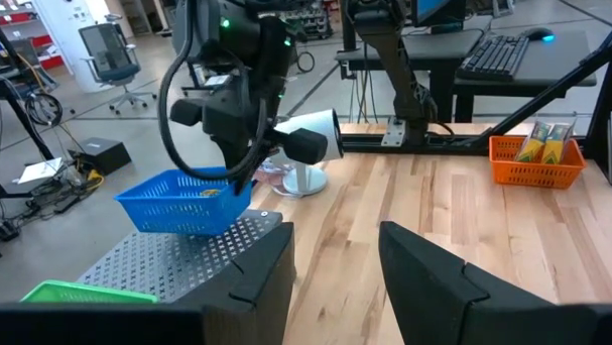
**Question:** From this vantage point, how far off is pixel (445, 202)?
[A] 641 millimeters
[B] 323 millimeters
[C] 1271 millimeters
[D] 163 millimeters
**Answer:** A

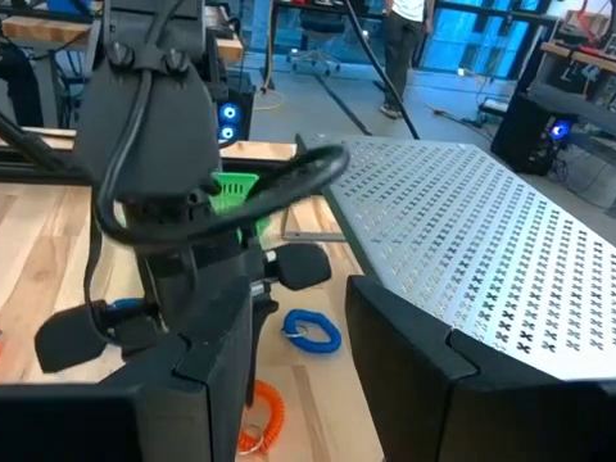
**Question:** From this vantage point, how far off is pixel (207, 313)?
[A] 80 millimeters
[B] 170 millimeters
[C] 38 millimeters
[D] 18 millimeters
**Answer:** A

